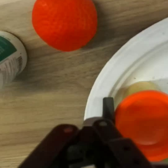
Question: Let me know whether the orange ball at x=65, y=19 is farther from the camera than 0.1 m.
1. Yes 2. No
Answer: 1. Yes

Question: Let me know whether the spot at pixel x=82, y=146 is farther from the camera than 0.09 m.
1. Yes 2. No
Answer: 1. Yes

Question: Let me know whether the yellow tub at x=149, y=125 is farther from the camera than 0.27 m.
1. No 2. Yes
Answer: 1. No

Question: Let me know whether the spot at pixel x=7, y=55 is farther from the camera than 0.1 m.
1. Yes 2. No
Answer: 1. Yes

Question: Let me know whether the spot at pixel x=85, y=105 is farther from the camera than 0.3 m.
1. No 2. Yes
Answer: 1. No

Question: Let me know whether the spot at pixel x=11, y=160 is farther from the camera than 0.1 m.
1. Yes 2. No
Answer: 1. Yes

